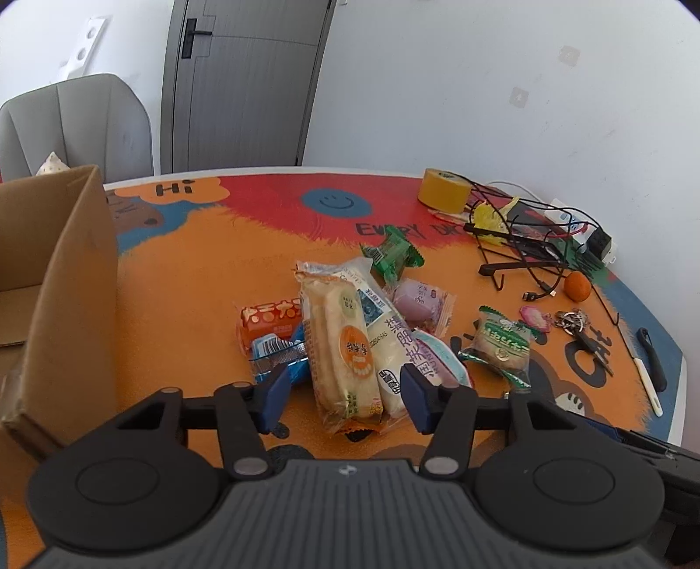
Question: camera to the orange mat at (x=188, y=306) distance pls
Answer: 0.228 m

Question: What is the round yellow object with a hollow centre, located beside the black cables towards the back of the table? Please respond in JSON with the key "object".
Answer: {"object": "roll of tape"}

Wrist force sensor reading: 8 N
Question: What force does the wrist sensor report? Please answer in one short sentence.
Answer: The wrist force sensor reports 8 N.

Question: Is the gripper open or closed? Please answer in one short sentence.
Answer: The gripper is open.

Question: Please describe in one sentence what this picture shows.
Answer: A black robotic gripper faces a colourfully painted table bearing packaged snacks, tangled cables and a cardboard box, with a grey chair and a grey door in the background.

Question: From the camera's point of view, which is nearer: the surface at (x=345, y=146) or the surface at (x=588, y=397)?
Answer: the surface at (x=588, y=397)

Question: Is the open cardboard box at (x=66, y=284) more in the foreground than the yellow tape roll at (x=444, y=190)?
Answer: yes

